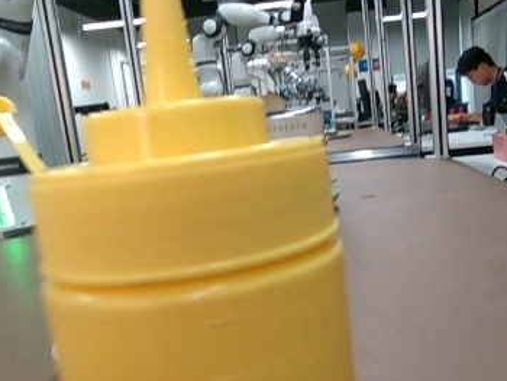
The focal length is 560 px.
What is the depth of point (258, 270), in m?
0.096
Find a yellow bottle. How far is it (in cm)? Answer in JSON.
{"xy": [191, 249], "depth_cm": 9.2}
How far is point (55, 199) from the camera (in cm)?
9.5
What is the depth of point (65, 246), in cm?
9.6
